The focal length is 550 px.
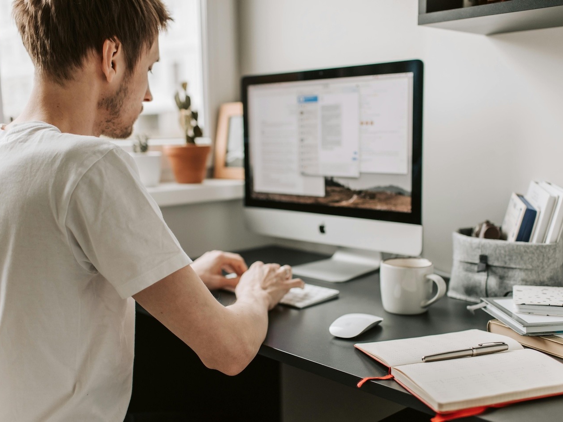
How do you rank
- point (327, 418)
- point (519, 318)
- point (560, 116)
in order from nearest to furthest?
1. point (519, 318)
2. point (560, 116)
3. point (327, 418)

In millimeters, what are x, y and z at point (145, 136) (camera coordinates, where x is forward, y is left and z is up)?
(1712, 417, 230)

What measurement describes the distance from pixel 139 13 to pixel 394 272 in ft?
2.21

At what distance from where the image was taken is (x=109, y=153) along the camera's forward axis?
31.0 inches

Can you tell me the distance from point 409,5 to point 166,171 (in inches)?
36.7

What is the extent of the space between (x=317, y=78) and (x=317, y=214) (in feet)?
1.18

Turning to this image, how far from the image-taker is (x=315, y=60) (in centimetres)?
173

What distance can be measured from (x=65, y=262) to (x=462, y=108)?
102cm

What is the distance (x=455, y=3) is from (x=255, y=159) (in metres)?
0.69

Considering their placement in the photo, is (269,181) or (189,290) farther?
(269,181)

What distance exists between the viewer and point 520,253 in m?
1.09

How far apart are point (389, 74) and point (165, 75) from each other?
1.33 m

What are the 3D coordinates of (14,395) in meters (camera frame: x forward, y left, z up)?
(0.82, 0.39, -0.27)

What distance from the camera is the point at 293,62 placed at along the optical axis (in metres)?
1.80

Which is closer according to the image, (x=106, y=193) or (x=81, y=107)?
(x=106, y=193)

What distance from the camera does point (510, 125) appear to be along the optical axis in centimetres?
129

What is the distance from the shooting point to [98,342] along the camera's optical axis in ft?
2.87

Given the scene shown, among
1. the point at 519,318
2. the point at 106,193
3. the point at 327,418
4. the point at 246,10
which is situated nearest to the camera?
the point at 106,193

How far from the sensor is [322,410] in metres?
1.40

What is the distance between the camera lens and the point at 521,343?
0.92 m

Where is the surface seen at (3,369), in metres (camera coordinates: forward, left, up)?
(0.82, 0.40, -0.23)

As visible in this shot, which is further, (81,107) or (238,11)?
(238,11)

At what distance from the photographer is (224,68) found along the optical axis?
1.95 meters
